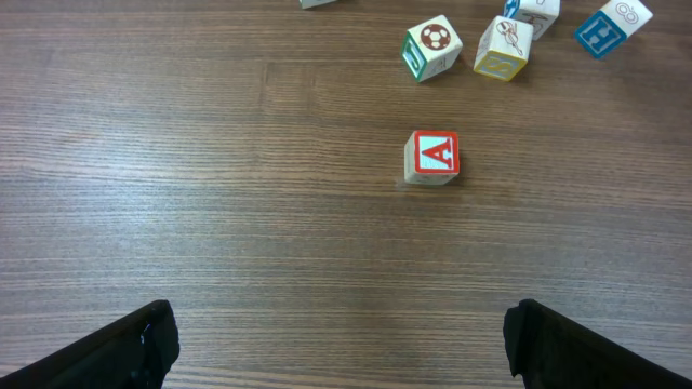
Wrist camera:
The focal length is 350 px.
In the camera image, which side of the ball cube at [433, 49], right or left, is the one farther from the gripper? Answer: Right
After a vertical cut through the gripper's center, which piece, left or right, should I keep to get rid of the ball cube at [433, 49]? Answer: Left
